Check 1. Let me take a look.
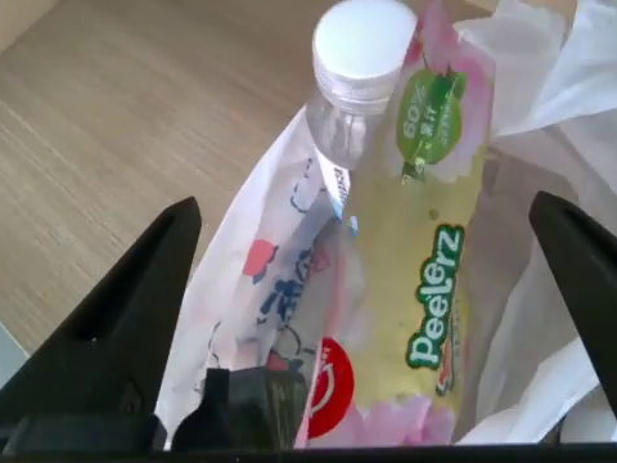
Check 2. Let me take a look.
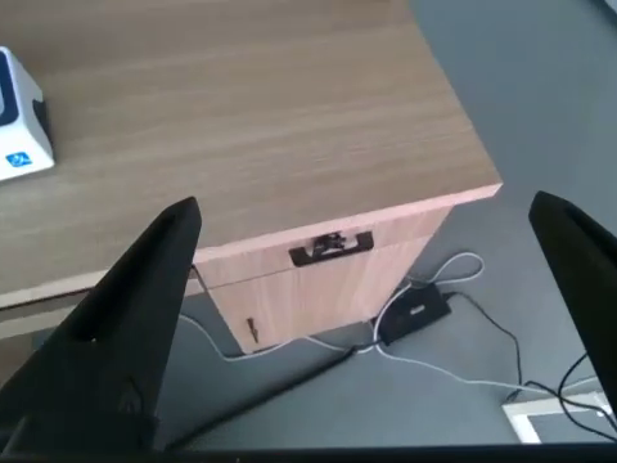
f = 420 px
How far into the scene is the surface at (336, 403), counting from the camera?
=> 40.7 inches
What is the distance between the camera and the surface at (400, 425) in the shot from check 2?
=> 40.3 inches
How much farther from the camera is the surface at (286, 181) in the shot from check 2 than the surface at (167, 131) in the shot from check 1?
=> 2.7 inches
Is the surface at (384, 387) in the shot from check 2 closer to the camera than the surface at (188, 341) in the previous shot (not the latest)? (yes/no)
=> No
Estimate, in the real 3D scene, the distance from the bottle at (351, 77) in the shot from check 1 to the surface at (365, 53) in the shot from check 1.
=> 0.4 inches
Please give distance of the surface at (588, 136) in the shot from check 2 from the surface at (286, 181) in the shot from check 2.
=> 56.4 inches
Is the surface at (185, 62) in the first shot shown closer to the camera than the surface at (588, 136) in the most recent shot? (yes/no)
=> Yes
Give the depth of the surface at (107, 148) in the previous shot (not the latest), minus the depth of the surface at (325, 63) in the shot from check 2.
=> -5.7 inches
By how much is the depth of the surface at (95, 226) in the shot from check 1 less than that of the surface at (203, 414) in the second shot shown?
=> 25.0 inches
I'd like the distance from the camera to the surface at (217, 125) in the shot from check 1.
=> 15.0 inches
